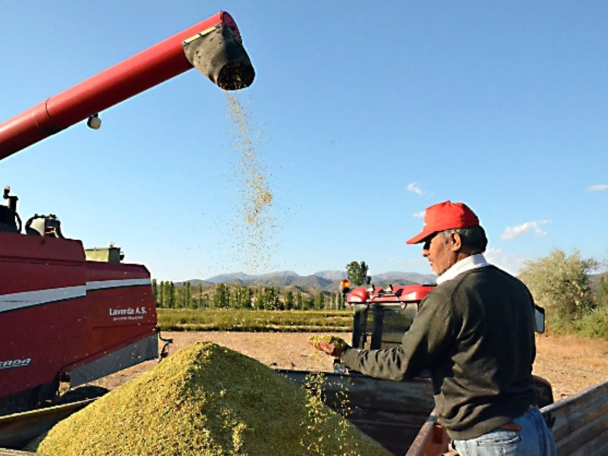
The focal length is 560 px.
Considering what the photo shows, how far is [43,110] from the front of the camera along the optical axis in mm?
4378

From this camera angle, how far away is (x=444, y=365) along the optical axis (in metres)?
2.13

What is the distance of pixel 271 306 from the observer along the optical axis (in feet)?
28.6

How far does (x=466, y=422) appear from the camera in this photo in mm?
2064

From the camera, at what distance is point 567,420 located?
313 cm

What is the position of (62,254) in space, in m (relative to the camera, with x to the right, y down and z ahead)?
(-2.34, 0.26, 5.40)

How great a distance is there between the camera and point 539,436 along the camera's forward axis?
2.12 metres

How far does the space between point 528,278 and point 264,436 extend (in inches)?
879

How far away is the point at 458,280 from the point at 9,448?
2.58m

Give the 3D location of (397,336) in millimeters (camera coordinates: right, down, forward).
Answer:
(880, 1024, 5345)

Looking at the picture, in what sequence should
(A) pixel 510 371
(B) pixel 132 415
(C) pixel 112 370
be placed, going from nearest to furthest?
(A) pixel 510 371 → (B) pixel 132 415 → (C) pixel 112 370

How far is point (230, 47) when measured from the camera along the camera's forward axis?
3.68 meters

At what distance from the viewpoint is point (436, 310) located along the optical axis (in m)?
2.06

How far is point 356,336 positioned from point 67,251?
2.99 m

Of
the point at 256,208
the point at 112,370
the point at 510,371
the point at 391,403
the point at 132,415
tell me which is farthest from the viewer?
the point at 112,370

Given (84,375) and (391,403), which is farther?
(84,375)

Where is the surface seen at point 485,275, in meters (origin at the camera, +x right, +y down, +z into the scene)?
(0.68, 0.18, 2.12)

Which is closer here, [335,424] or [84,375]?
[335,424]

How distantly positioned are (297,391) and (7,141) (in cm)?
308

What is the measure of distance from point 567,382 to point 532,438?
10681 mm

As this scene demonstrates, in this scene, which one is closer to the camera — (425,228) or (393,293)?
(425,228)

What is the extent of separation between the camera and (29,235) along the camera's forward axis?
16.8ft

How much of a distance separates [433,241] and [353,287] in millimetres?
3897
